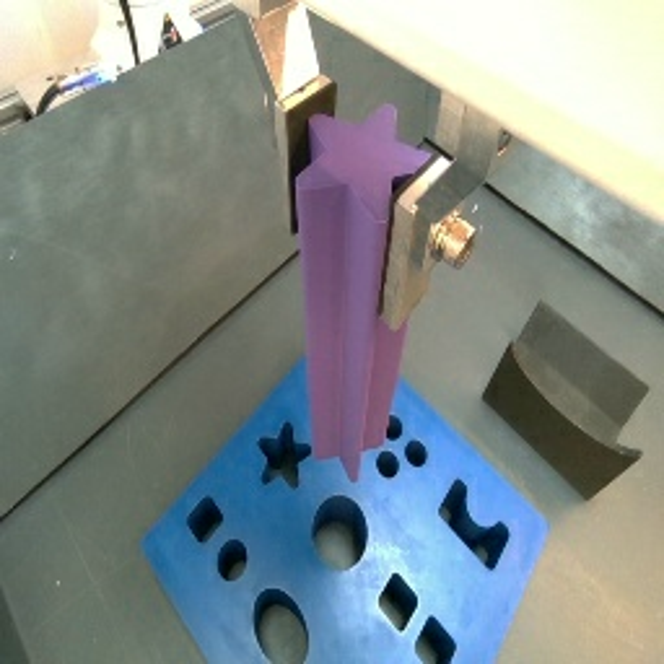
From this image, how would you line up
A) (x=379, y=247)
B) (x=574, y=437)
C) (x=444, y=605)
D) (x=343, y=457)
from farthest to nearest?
(x=574, y=437), (x=444, y=605), (x=343, y=457), (x=379, y=247)

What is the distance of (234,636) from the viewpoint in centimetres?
27.6

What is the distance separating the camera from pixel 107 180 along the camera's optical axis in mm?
381

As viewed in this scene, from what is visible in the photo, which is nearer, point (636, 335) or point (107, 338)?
point (107, 338)

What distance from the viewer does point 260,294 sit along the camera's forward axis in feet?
1.567

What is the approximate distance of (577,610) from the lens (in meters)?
0.335

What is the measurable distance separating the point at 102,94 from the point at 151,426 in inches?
9.45

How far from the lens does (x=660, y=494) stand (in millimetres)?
382

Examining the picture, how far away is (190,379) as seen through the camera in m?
0.423

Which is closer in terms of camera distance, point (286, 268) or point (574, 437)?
point (574, 437)

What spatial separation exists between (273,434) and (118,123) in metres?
0.267

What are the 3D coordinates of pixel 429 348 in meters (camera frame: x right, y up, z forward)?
(0.116, -0.012, 0.451)

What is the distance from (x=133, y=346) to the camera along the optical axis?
403 mm

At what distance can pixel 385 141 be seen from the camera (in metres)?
0.141

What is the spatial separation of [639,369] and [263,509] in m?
0.424

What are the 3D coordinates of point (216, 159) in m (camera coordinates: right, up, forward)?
(-0.117, 0.143, 0.439)

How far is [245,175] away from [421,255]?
0.379 metres

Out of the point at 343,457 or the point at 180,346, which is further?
the point at 180,346

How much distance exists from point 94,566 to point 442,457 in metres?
0.301

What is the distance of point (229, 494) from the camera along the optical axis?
1.053ft

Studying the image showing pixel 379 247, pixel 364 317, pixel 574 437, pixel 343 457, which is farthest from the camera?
pixel 574 437

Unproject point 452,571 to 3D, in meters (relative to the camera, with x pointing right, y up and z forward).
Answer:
(0.095, -0.132, 0.299)

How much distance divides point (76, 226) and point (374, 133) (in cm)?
33.4
